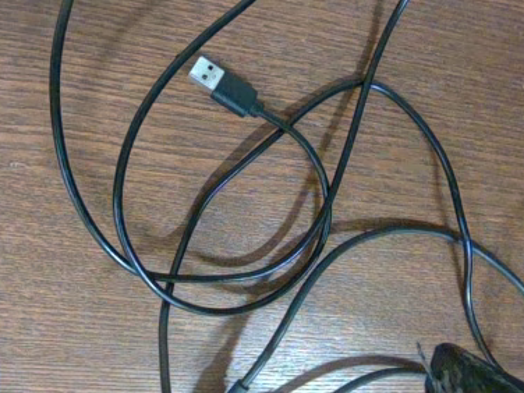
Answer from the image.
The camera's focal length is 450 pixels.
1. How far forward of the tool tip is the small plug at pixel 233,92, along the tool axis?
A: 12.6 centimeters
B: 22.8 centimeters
A
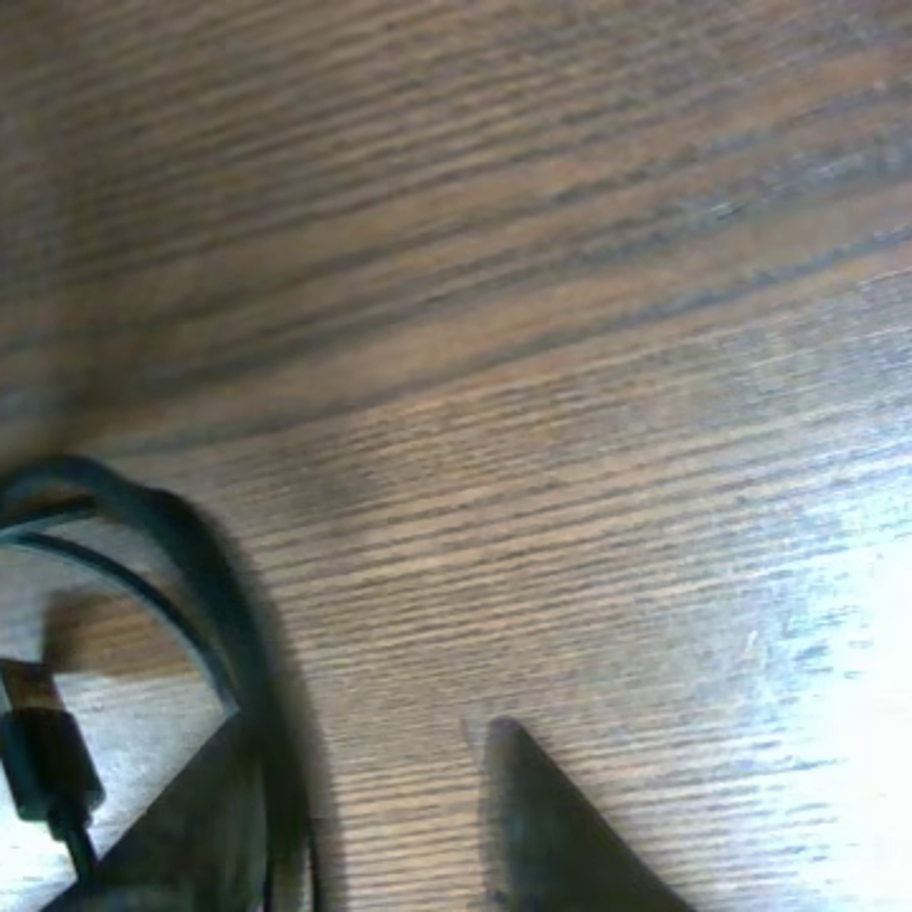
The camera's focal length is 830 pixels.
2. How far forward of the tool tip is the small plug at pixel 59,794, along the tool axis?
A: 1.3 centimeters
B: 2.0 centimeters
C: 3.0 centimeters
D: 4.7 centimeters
C
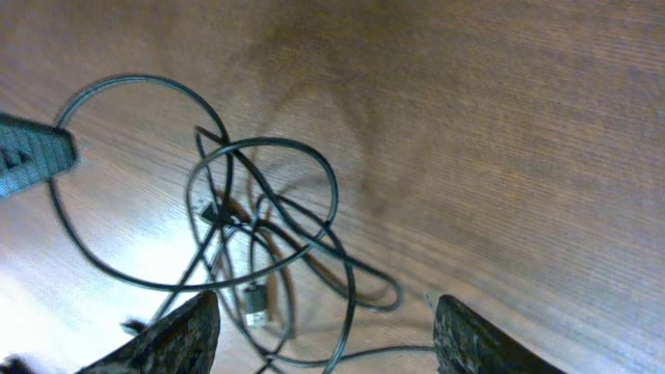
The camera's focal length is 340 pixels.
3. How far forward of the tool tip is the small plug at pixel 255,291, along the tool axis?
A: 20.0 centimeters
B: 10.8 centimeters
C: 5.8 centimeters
B
